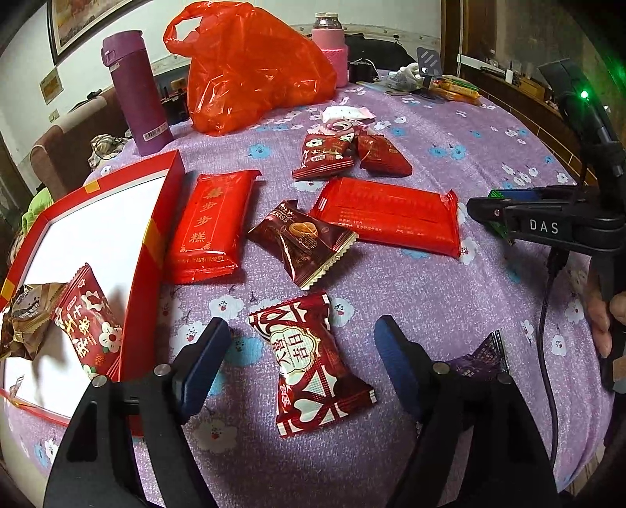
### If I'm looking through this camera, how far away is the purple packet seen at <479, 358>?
Approximately 0.092m.

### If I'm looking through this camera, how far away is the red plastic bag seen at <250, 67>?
Approximately 0.259m.

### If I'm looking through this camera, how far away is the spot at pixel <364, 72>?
Approximately 0.432m.

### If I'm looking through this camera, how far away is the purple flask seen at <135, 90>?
Approximately 0.220m.

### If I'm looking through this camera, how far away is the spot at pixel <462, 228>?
Approximately 0.156m.

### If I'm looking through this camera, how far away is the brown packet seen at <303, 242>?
Approximately 0.137m.

